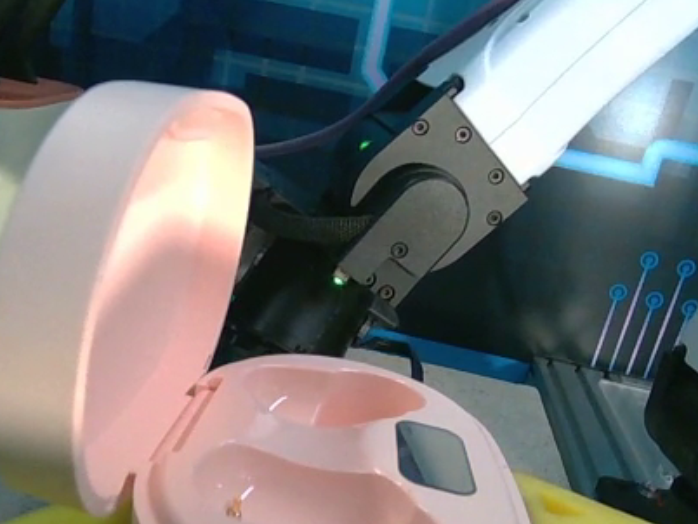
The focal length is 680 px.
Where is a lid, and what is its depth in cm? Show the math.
Location: (99, 389)
Edge pixels: (50, 501), (166, 86)
Apparent span = sqrt((166 - 50)^2 + (501 - 86)^2) = 431 px
Actual span ≈ 4.3 cm
Depth = focal length * actual span / apparent span = 680 * 4.3 / 431 = 6.8 cm
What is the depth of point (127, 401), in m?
0.08
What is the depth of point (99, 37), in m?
0.67
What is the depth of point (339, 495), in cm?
7.3
